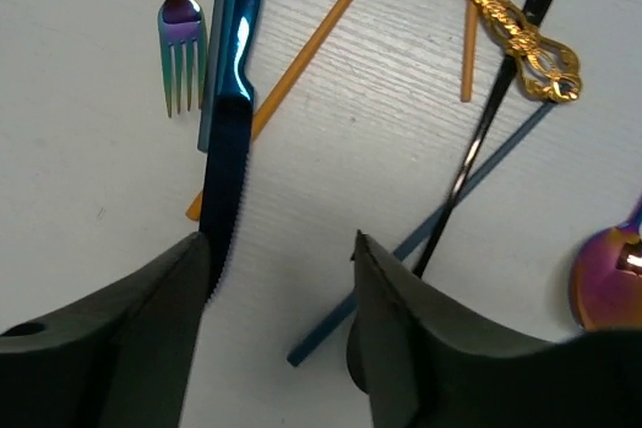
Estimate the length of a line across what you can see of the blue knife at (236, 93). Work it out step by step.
True size ≈ 1.8 cm
Endpoints: (216, 92), (254, 95)
Size in pixels = sqrt((254 - 216)^2 + (95 - 92)^2) = 38 px
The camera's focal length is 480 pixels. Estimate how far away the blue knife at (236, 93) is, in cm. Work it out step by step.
Depth = focal length * true size / size in pixels = 480 * 1.8 / 38 = 22.7 cm
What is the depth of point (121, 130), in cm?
24.5
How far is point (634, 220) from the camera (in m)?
0.220
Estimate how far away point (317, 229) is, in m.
0.239
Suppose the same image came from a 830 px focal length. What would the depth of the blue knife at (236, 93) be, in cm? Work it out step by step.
Depth = focal length * true size / size in pixels = 830 * 1.8 / 38 = 39.3 cm
